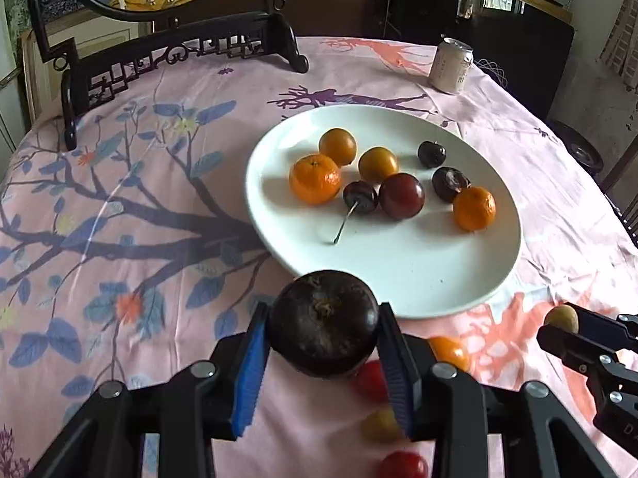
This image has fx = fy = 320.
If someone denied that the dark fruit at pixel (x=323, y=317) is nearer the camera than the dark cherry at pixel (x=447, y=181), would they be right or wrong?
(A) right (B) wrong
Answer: B
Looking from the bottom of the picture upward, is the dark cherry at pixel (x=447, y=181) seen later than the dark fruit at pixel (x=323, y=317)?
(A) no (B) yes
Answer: B
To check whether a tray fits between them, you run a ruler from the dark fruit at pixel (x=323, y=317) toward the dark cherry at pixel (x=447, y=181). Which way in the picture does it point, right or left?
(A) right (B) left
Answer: A
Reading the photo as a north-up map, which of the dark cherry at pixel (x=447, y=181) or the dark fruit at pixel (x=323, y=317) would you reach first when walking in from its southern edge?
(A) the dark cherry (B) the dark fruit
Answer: B
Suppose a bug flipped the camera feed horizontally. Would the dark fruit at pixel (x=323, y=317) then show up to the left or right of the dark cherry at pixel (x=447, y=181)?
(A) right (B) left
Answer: A
